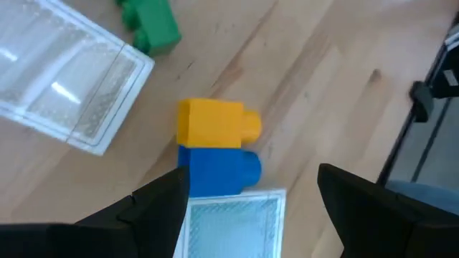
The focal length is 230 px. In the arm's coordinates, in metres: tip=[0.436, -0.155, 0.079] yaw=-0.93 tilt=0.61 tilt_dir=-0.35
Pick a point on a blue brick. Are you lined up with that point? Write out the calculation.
Blue brick: pixel (225, 168)
Going straight down, the gripper lands at: (212, 160)
Gap right in the image ≈ 0.009 m
Gap up in the image ≈ -0.006 m
Image right, in the arm's axes = (cos(yaw), sin(yaw)) = (cos(-0.93), sin(-0.93)) = (0.598, -0.802)
Image up, in the arm's axes = (-sin(yaw), cos(yaw)) = (0.802, 0.598)
Move = gap right * image right + gap up * image up = 0.009 * (0.598, -0.802) + (-0.006) * (0.802, 0.598) = (0.001, -0.011) m
New position = tip + move = (0.436, -0.155) + (0.001, -0.011) = (0.437, -0.166) m
Length of the move = sqrt(0.001^2 + (-0.011)^2) = 0.011 m
Lined up (within 0.02 m)? 0.011 < 0.02, so yes
